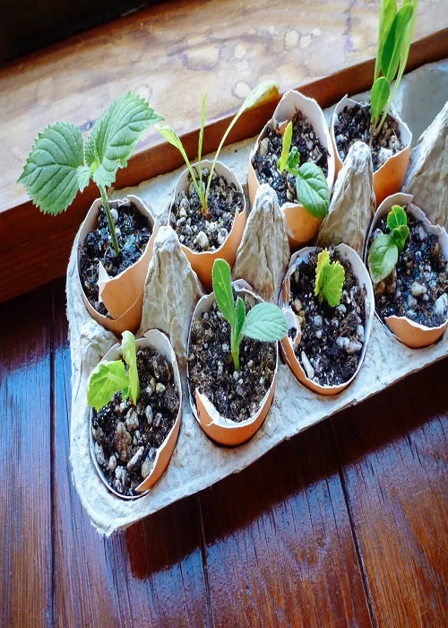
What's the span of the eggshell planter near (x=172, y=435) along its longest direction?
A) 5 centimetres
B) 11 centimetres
A)
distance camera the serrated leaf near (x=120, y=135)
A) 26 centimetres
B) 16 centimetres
A)
